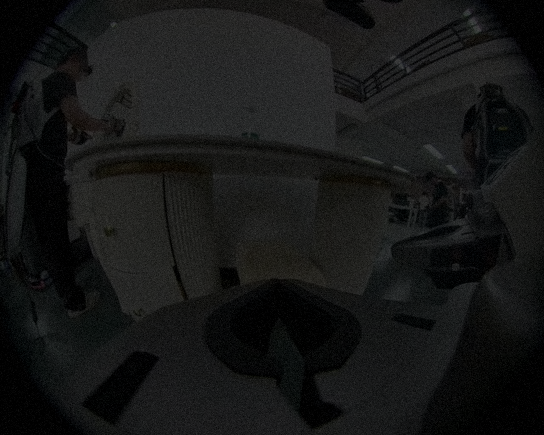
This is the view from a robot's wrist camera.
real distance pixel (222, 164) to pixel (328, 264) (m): 0.465
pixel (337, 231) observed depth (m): 0.397
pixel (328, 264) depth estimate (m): 0.427
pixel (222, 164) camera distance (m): 0.291
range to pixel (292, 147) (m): 0.205
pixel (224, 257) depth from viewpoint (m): 0.787
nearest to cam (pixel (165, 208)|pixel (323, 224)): pixel (165, 208)
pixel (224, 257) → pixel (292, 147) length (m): 0.783
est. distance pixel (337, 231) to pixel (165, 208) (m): 0.477
